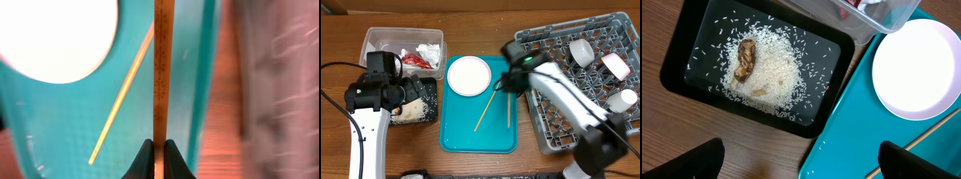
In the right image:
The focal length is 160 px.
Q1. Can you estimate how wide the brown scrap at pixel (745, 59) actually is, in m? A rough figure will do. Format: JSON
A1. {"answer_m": 0.03}

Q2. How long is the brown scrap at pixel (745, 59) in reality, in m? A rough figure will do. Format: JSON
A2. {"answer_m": 0.07}

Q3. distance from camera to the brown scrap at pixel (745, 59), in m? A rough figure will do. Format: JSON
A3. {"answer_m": 0.26}

